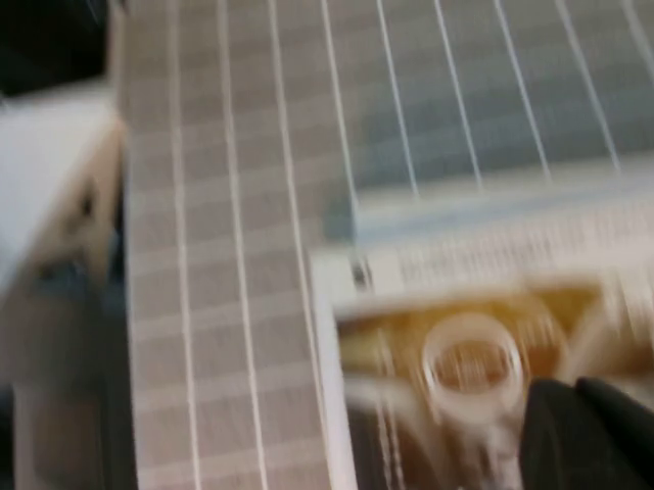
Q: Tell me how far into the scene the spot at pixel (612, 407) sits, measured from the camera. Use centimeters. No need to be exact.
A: 10
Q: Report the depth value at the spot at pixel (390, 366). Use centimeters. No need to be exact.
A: 26
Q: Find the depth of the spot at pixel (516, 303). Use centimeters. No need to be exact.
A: 26
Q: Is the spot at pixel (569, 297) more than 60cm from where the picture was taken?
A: Nope.
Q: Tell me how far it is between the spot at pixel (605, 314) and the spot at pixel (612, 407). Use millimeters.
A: 161
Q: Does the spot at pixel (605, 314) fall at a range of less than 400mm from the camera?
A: Yep.
